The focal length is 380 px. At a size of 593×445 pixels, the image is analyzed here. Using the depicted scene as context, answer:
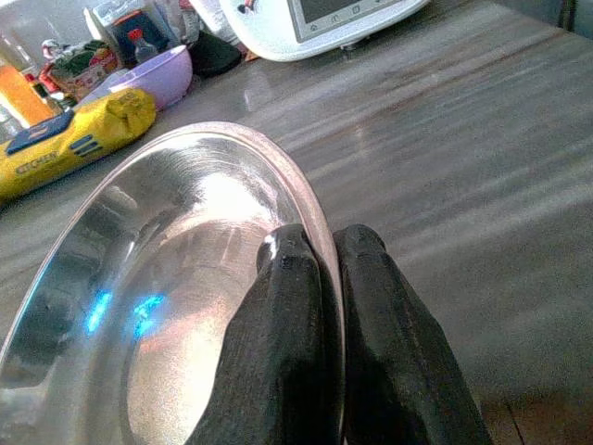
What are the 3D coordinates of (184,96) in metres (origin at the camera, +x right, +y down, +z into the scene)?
(-0.181, -0.194, 0.599)

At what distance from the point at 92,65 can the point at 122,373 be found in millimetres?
622

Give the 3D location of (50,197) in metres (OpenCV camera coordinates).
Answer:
(-0.311, -0.027, 0.472)

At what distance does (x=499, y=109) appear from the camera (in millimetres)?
221

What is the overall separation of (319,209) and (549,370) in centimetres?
8.7

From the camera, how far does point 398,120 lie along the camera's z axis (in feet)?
0.856

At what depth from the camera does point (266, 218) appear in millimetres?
145

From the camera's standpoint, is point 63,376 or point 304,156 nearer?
point 63,376

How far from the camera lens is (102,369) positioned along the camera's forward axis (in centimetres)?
17.0

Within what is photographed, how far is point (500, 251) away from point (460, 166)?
0.063m

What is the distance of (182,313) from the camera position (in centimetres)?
16.1

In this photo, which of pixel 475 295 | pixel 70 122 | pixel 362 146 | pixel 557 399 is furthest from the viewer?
pixel 70 122

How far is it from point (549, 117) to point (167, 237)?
0.667 ft

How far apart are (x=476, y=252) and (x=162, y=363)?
135 millimetres

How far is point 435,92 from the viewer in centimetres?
27.0

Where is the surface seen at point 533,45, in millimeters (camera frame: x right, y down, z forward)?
(162, -120, 263)

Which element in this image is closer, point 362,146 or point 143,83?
point 362,146

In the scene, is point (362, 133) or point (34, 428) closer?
point (34, 428)

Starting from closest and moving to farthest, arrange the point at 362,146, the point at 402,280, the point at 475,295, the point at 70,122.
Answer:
the point at 402,280
the point at 475,295
the point at 362,146
the point at 70,122

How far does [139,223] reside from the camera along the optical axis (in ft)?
0.592

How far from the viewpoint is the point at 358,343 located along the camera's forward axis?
0.209 ft

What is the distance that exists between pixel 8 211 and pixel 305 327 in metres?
0.588

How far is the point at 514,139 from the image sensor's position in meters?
0.195
